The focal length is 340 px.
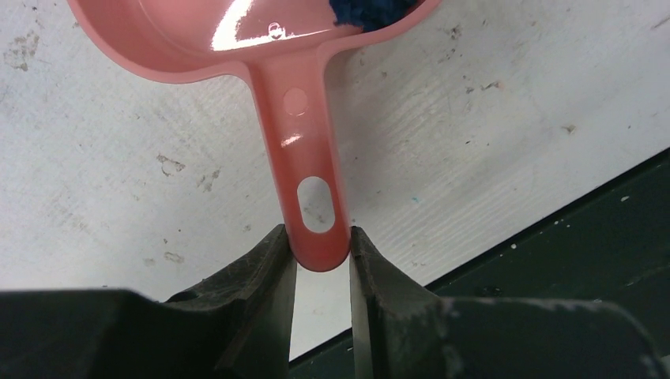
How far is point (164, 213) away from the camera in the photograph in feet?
0.623

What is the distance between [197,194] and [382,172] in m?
0.099

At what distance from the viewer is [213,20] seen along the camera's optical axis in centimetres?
14.1

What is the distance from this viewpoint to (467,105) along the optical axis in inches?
6.14

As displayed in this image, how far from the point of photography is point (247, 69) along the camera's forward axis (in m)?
0.120

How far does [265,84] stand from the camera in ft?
0.402

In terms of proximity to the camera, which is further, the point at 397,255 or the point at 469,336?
the point at 397,255

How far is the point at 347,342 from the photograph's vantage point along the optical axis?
22.8cm

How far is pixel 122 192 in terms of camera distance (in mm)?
185

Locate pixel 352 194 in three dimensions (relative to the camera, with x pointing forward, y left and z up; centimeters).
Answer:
(17.9, -1.0, 0.0)

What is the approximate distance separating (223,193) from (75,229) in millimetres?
96

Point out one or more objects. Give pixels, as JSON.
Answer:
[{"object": "paper scrap", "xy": [371, 9]}]

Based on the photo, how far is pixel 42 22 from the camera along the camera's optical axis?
14.9 centimetres

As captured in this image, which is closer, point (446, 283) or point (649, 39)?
point (649, 39)

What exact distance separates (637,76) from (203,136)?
7.82 inches

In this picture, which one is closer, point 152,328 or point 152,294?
point 152,328

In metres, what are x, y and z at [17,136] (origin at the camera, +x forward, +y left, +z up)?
(0.173, 0.162, 0.029)

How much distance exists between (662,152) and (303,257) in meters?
0.177
